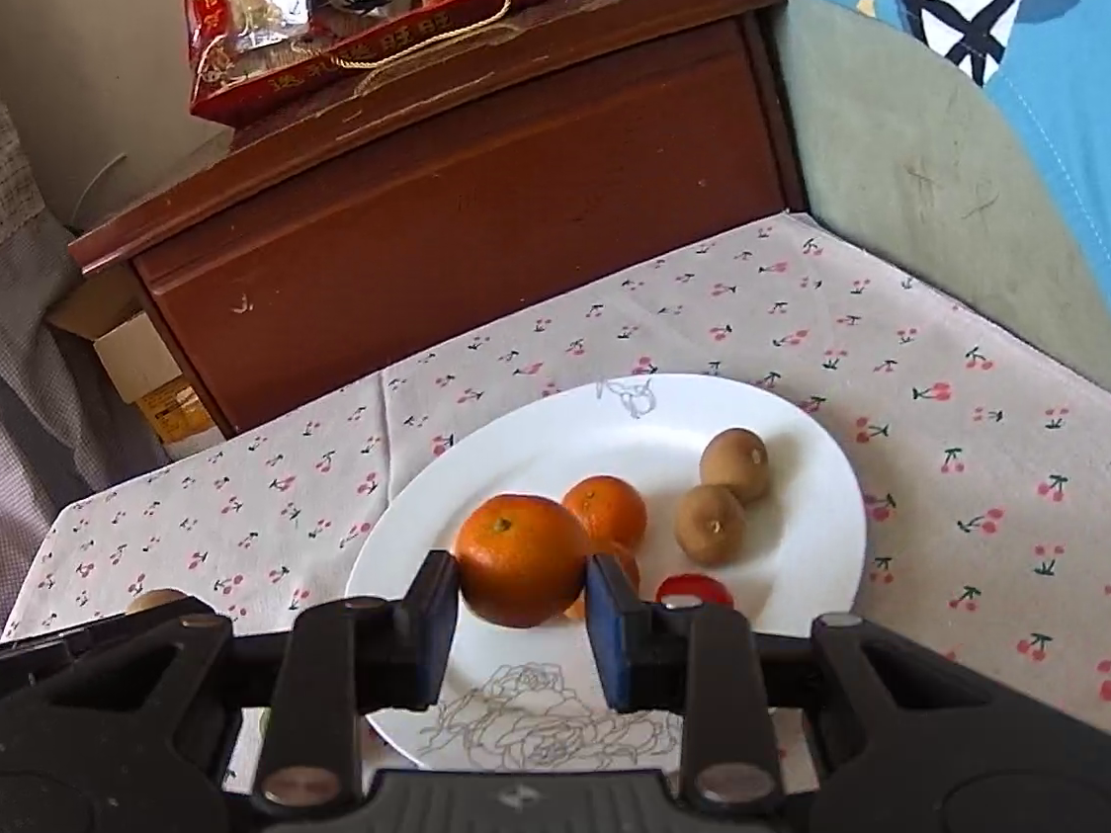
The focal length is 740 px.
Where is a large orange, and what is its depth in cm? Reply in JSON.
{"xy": [518, 550], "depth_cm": 13.7}
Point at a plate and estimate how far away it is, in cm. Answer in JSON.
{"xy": [524, 698], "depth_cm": 23.4}
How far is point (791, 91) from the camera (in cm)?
43.0
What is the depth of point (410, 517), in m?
0.32
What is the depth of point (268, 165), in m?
0.41
